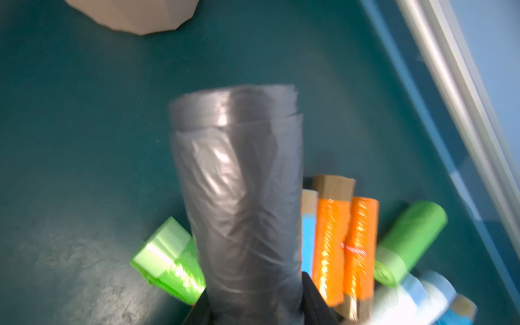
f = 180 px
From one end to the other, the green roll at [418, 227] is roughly 5.9 in.
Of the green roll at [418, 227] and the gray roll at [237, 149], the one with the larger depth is the green roll.
